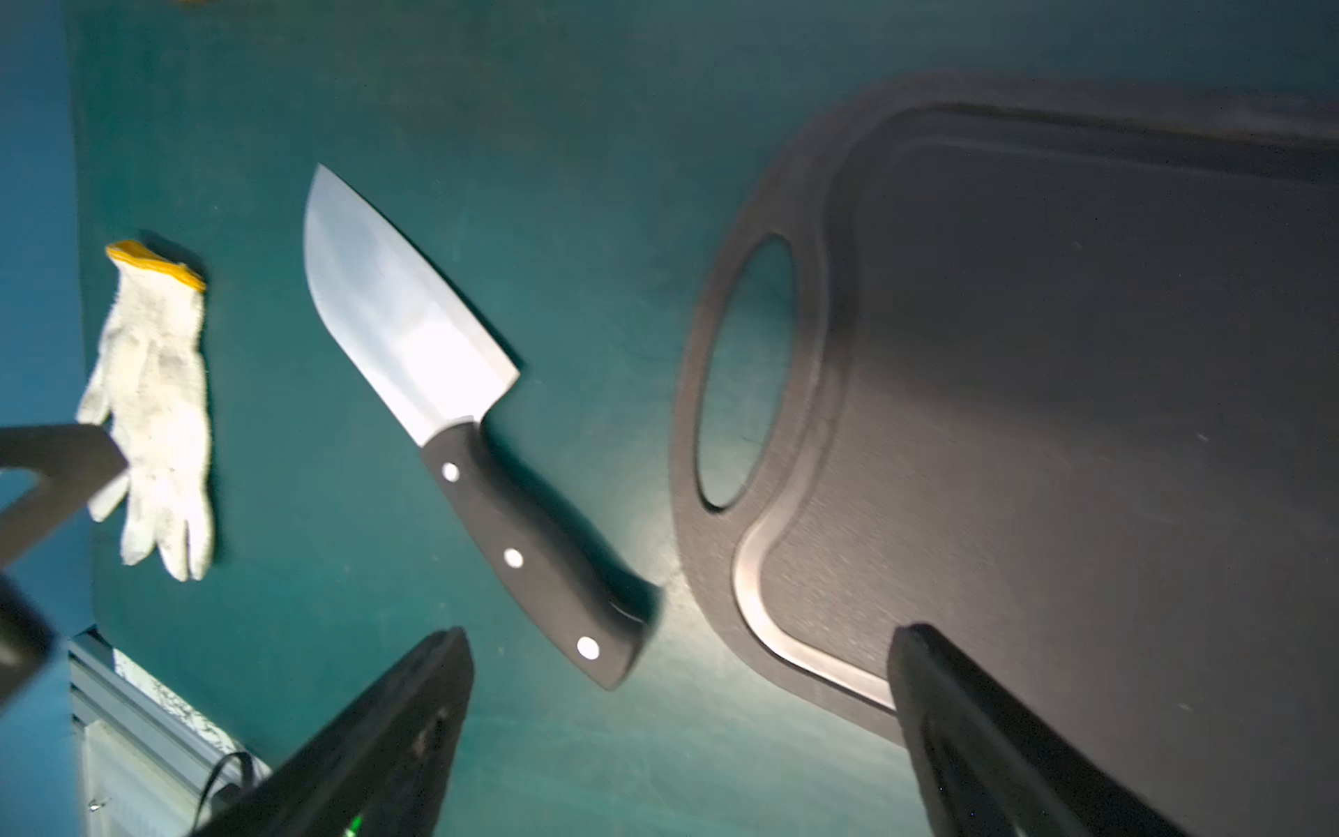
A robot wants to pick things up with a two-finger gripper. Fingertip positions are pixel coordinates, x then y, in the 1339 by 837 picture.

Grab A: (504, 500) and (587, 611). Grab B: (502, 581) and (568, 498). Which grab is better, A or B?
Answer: B

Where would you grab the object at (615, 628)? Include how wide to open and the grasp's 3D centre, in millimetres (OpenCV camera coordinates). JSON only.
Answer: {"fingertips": [[475, 580], [601, 492]], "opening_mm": 82, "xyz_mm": [-58, 53, 207]}

